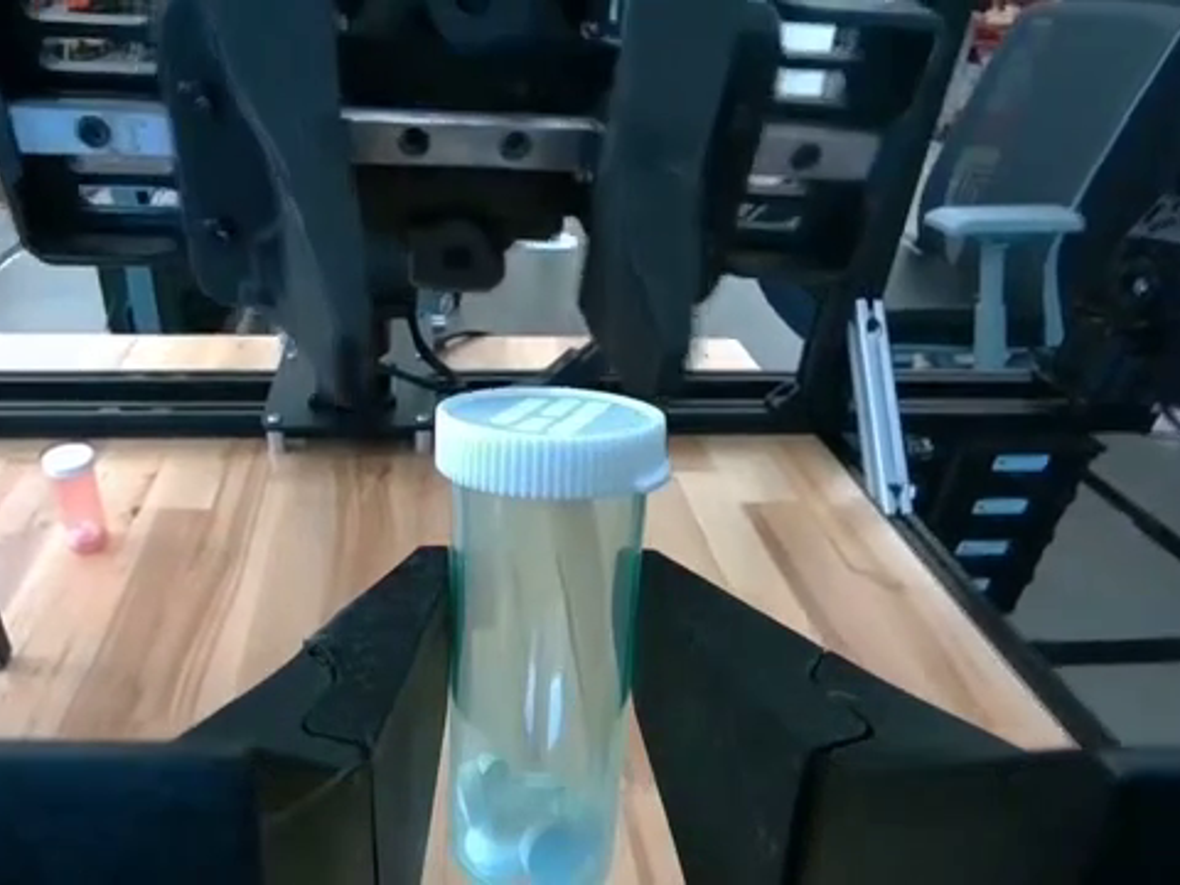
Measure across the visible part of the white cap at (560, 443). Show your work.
Physical span ~ 2.7 cm
Endpoints: (436, 443), (664, 443)
Span in pixels = 664 - 436 = 228 px
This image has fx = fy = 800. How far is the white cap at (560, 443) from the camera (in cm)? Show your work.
Depth = focal length * physical span / span in pixels = 800 * 2.7 / 228 = 9.5 cm
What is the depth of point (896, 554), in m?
0.49
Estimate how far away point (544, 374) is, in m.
0.59
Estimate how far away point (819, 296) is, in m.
0.56
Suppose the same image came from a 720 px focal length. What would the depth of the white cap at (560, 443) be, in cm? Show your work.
Depth = focal length * physical span / span in pixels = 720 * 2.7 / 228 = 8.5 cm
